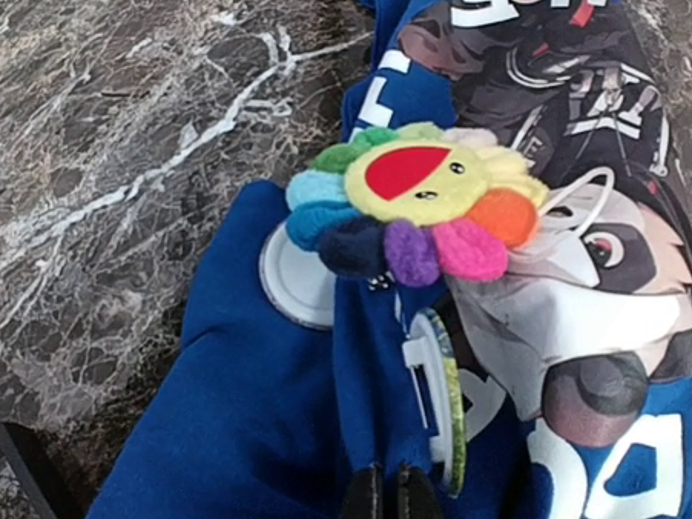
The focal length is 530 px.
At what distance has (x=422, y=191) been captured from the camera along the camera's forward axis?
0.136 meters

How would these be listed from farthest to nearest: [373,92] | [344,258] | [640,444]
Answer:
[373,92] → [344,258] → [640,444]

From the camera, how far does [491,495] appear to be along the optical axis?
0.331ft

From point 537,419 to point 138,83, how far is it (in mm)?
221

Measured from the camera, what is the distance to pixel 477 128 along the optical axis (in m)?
0.170

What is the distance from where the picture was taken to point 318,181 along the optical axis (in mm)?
145

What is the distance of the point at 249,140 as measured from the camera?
21.6 cm

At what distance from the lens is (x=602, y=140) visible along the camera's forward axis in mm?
146

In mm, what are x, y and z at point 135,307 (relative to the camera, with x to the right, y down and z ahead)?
(-79, 19, 188)

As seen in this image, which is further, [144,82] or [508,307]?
[144,82]

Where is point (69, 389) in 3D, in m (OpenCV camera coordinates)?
(-0.103, 0.050, 0.175)

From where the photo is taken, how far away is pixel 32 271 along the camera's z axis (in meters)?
0.192

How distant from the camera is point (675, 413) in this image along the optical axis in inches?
3.90

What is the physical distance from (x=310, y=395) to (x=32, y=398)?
0.119 meters

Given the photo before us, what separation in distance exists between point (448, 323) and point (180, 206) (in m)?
0.127

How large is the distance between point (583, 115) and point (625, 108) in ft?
0.048

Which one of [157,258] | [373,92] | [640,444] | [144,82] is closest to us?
[640,444]

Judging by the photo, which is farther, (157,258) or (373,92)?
(157,258)

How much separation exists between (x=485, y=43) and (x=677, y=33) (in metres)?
0.169

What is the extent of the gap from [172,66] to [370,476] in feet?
0.700

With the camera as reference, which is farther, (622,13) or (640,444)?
(622,13)

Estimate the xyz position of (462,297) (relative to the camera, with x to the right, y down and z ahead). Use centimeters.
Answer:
(2.7, 0.9, 12.0)

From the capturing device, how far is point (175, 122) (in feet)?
0.721
